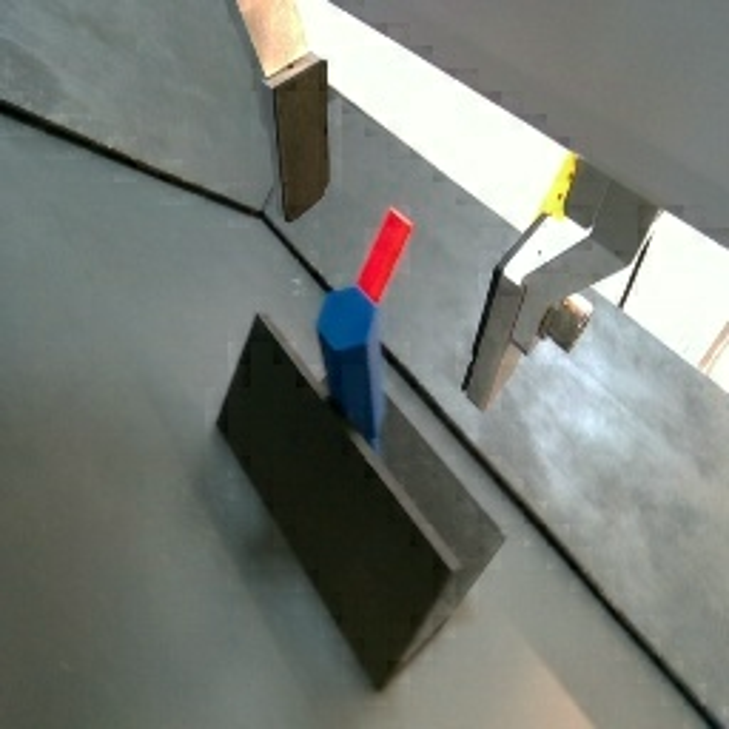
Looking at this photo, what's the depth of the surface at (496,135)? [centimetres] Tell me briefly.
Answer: The surface at (496,135) sits 58cm from the camera.
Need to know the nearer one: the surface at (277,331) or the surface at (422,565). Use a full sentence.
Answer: Looking at the surface at (277,331) and the surface at (422,565), what sits nearer the lens is the surface at (422,565).
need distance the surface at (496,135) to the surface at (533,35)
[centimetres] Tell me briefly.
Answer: Straight-line distance, the surface at (496,135) to the surface at (533,35): 58cm.
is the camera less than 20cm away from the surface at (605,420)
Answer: no
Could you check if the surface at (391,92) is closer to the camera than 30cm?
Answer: no
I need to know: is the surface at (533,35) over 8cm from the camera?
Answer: no
